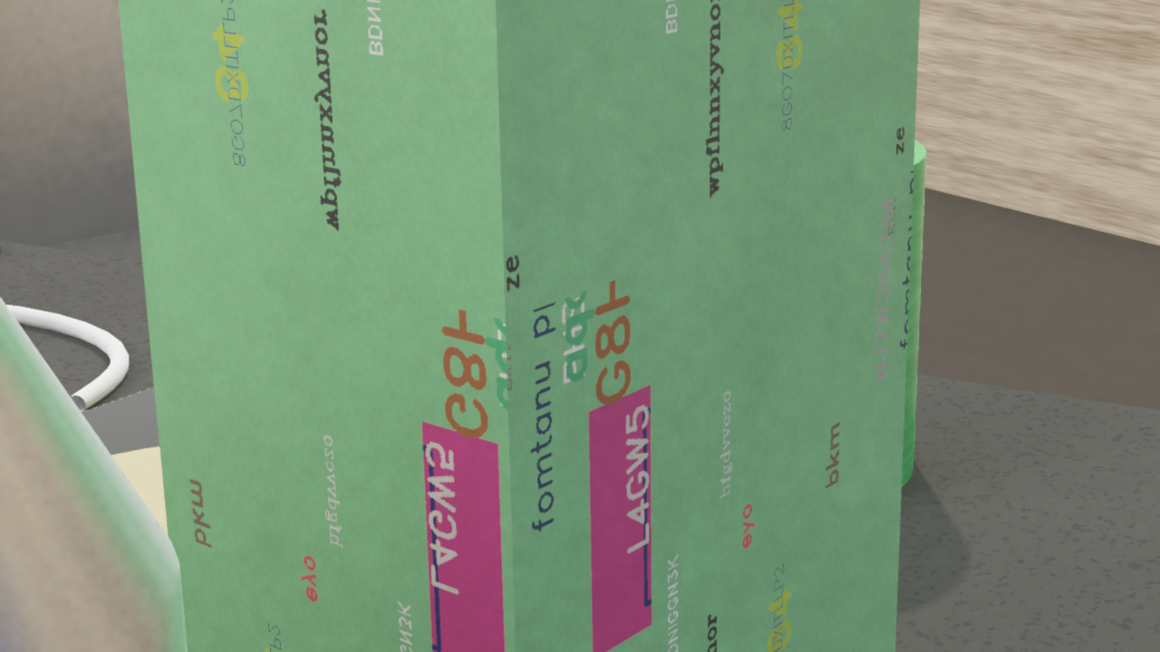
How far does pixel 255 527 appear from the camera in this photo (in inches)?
9.92

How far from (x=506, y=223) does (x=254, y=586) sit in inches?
2.97

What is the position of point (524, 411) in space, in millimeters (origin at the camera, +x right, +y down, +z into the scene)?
(-6, 10, 218)

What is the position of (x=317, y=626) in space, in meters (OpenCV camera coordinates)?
(-0.035, 0.040, 0.249)

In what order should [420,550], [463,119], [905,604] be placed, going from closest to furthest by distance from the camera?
[463,119], [420,550], [905,604]

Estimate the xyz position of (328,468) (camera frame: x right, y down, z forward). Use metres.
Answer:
(-0.032, 0.018, 0.239)

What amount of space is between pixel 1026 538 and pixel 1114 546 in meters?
0.02

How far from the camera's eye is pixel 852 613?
289 mm

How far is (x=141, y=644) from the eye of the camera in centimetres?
14.4

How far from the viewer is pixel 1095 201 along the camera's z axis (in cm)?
314.6

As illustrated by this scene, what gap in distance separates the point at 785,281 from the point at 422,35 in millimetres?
71

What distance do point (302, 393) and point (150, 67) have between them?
47 millimetres

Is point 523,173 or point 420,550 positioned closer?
point 523,173

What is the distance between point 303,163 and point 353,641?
0.208 ft

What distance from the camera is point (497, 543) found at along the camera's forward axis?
22.2 cm

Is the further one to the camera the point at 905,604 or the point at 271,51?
the point at 905,604

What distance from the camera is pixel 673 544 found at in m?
0.25

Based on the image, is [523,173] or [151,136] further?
[151,136]

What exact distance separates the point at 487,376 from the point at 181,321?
5.6 cm

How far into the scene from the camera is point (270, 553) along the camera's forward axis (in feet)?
0.82

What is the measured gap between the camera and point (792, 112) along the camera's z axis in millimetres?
250

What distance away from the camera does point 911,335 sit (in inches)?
16.95

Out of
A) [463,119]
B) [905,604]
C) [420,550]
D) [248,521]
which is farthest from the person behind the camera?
[905,604]
